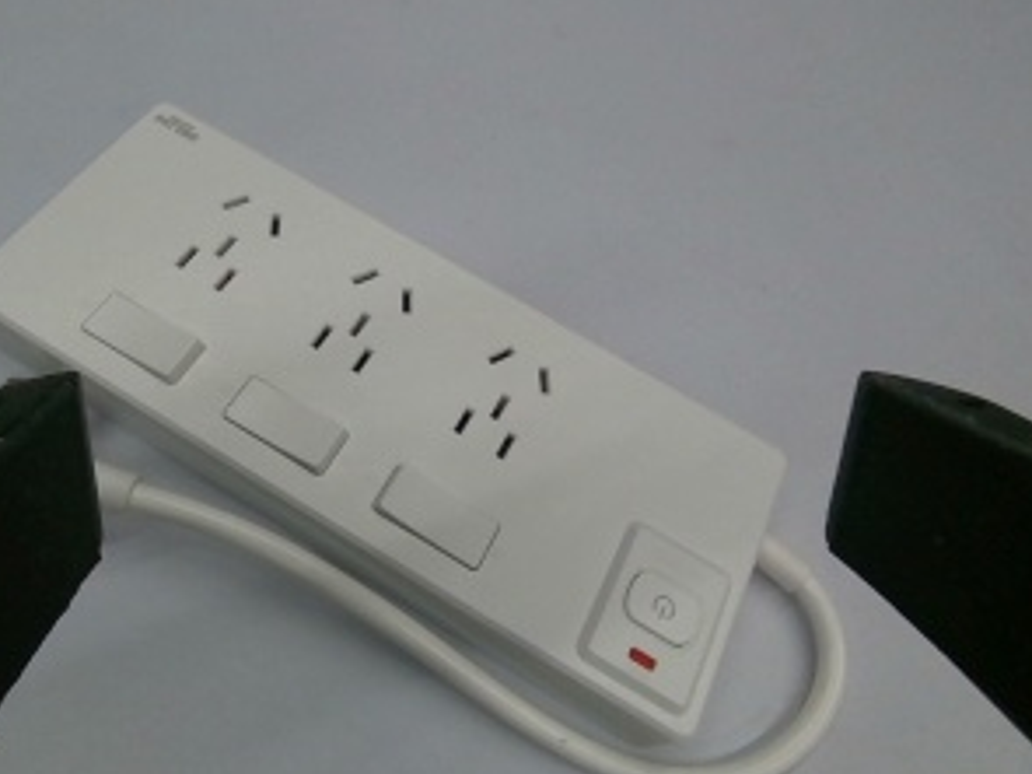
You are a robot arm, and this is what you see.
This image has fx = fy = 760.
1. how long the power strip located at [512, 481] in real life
approx. 8.3 in
